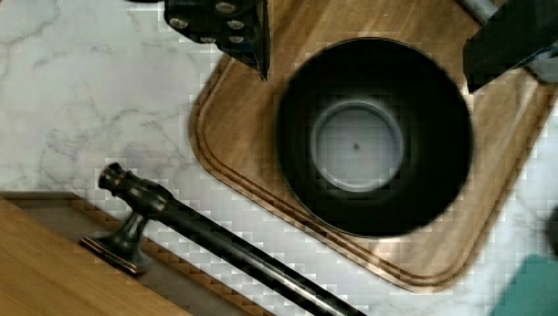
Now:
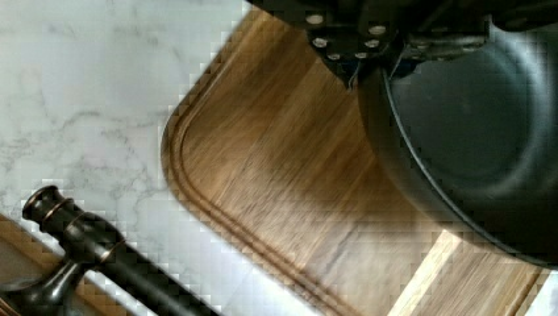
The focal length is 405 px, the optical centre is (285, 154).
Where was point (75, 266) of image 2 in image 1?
[140, 217]
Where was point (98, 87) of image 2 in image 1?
[134, 90]
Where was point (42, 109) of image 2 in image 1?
[94, 111]
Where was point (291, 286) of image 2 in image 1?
[299, 227]
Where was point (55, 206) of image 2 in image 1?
[120, 176]
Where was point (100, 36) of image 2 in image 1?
[131, 49]
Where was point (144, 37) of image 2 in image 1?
[164, 46]
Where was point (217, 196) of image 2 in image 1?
[236, 164]
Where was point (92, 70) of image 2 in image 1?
[128, 77]
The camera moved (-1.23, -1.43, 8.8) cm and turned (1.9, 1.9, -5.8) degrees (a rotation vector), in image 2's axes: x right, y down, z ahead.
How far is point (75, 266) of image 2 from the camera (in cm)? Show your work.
Match in image 1: (140, 217)
Lens distortion: small
Without the rotation = (140, 217) rotated by (-1.9, -1.9, 5.8) degrees = (117, 216)
Disparity in y = 216 − 266 = -50 px
Pixels from centre = 216 − 154 = 62 px
Depth = (focal length × move down − pixels from centre × move ahead) / disparity = (405 × (-1.43) − 62 × 8.8) / (-50) = (-579.15 − 545.6) / (-50) = -1124.75 / (-50) = 22.5 cm
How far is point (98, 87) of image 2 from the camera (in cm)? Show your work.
Match in image 1: (134, 90)
Lens distortion: small
Without the rotation = (134, 90) rotated by (-1.9, -1.9, 5.8) degrees = (126, 87)
Disparity in x = 126 − 98 = 28 px
Pixels from centre = 126 − 285 = -159 px
Depth = (focal length × move right − pixels from centre × move ahead) / disparity = (405 × (-1.23) − (-159) × 8.8) / 28 = (-498.15 − (-1399.2)) / 28 = 901.05 / 28 = 32.2 cm
